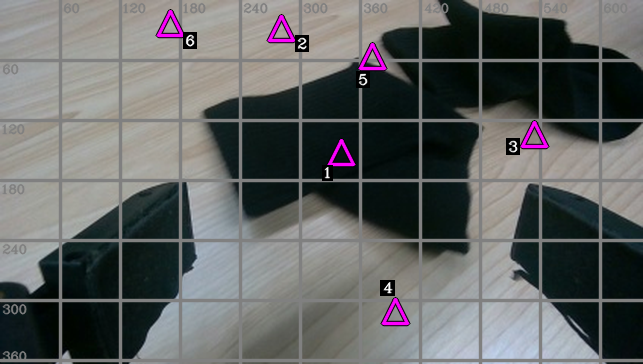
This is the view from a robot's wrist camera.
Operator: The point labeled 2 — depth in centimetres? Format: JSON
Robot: {"result_cm": 22.4}
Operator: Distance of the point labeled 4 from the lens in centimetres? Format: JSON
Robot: {"result_cm": 14.0}
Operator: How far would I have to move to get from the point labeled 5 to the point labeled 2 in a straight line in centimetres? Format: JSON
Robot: {"result_cm": 6.6}
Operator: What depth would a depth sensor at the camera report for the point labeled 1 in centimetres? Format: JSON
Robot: {"result_cm": 16.9}
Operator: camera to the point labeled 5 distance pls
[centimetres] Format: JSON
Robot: {"result_cm": 21.7}
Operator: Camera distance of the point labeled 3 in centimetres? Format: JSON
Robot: {"result_cm": 19.6}
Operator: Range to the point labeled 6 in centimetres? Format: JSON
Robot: {"result_cm": 21.7}
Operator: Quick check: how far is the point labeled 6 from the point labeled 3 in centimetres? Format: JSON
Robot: {"result_cm": 24.2}
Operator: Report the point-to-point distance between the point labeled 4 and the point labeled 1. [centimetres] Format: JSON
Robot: {"result_cm": 7.9}
